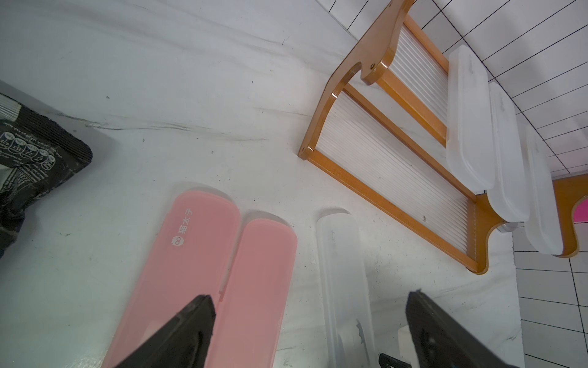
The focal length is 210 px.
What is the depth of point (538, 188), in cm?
33.2
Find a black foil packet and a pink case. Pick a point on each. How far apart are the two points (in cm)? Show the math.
Black foil packet: at (62, 155), depth ≈ 18.2 cm
Pink case: at (250, 313), depth ≈ 24.8 cm
Difference in the image plane ≈ 22.6 cm
Depth difference = 24.8 - 18.2 = 6.6 cm
Distance = √(difference in the image plane² + depth difference²) = √(22.6² + 6.6²) = 23.5 cm
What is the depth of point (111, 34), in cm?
24.4
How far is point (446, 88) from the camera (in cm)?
30.5
